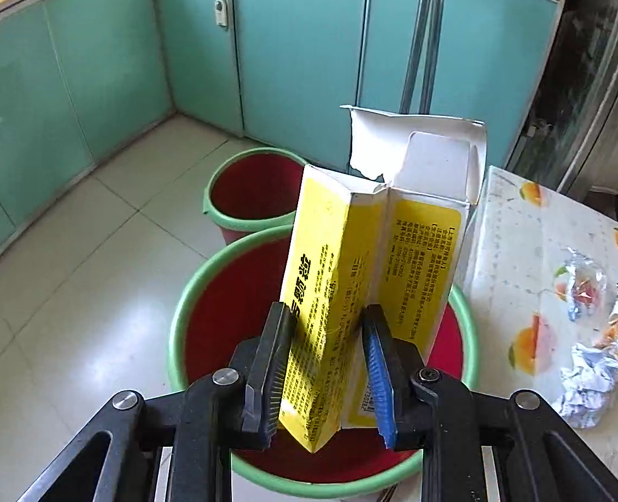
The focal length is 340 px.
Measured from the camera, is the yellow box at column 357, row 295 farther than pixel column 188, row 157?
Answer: no
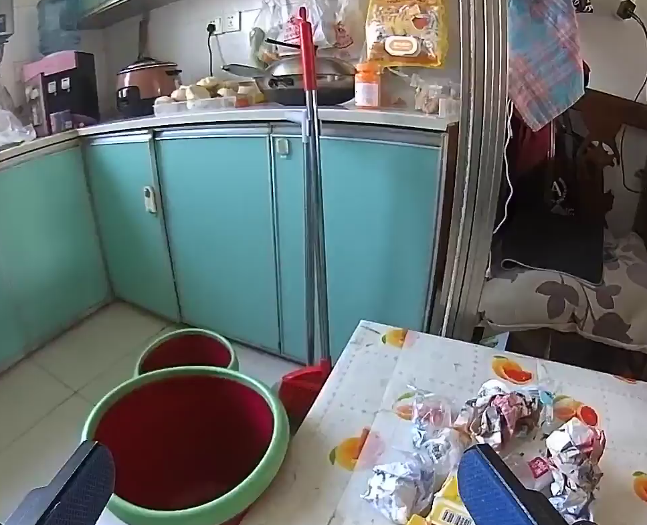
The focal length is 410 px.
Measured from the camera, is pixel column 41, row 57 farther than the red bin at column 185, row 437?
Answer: yes
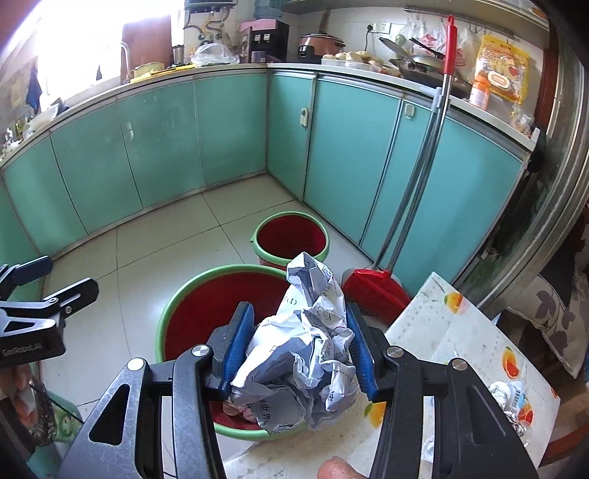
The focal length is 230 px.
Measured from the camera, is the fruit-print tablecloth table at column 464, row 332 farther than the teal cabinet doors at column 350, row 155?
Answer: no
